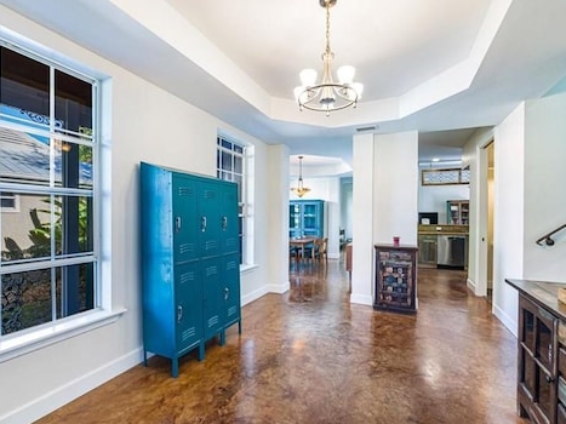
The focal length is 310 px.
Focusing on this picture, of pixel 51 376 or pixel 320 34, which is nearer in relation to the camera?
pixel 51 376

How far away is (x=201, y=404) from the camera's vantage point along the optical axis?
229cm

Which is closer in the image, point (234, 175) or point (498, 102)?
point (498, 102)

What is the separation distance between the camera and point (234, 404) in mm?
2289

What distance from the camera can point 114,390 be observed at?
247cm

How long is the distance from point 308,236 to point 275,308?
5.37 m

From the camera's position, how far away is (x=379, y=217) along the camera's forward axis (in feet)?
16.8

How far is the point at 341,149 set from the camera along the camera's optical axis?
20.0ft

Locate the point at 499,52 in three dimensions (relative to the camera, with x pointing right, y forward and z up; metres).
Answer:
(1.71, 2.46, 1.25)

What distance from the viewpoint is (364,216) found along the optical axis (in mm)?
4953

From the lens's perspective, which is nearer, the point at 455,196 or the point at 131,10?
the point at 131,10

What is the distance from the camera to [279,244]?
5594 millimetres

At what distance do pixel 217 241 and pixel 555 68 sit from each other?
3517 millimetres

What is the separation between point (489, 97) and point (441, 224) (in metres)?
6.32

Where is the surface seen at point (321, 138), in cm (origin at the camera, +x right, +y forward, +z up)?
(66, 528, 124)

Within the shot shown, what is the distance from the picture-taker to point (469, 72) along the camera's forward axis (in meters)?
2.99

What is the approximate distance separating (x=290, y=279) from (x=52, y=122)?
17.4 feet

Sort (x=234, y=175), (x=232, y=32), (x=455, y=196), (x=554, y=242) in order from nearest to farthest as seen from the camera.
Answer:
(x=232, y=32)
(x=554, y=242)
(x=234, y=175)
(x=455, y=196)

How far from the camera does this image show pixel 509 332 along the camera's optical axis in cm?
369

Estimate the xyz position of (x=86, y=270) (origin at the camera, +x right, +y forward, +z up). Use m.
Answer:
(-1.69, 2.66, -0.51)

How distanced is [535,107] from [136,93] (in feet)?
14.0

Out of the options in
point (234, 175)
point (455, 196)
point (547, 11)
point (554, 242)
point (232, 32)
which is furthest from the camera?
point (455, 196)

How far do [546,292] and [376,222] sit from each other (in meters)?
3.19
